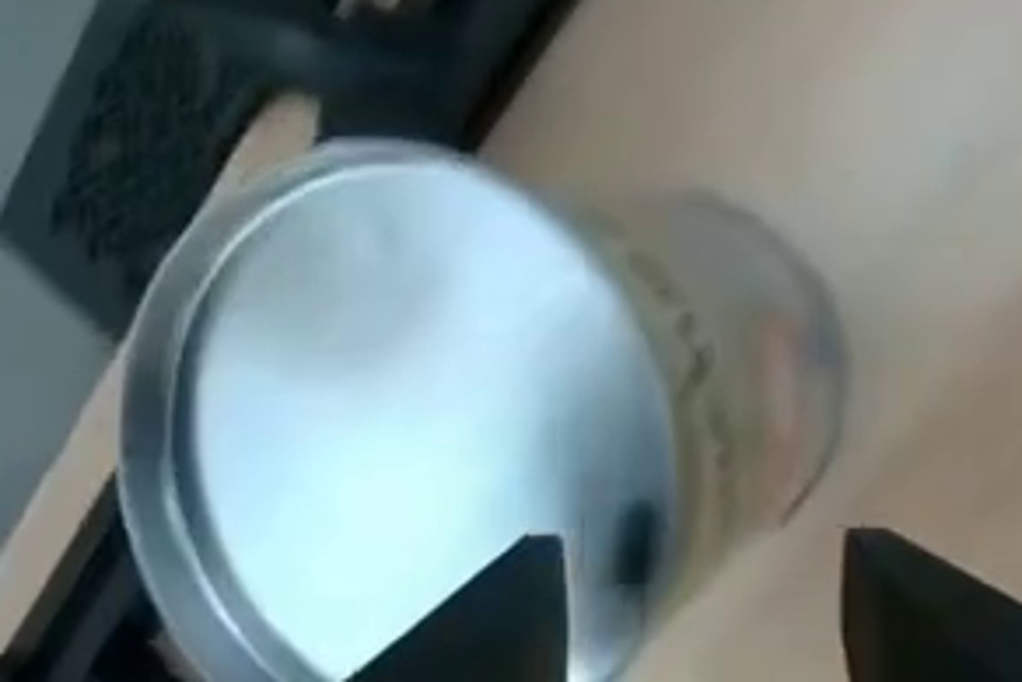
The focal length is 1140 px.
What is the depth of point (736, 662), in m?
0.23
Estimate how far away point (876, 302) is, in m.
0.21
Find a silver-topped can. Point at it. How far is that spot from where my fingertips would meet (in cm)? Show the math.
Where the fingertips would meet: at (700, 584), depth ≈ 11.0 cm
Silver-topped can: at (456, 361), depth ≈ 13.9 cm
Ahead = object depth - fingertip depth = 13.9 - 11.0 = 2.9 cm
Right of the fingertips ≈ -2.7 cm
Down from the fingertips ≈ -2.2 cm
Distance = √(ahead² + right² + down²) = √(2.9² + (-2.7)² + (-2.2)²) = 4.5 cm
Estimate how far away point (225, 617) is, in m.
0.16
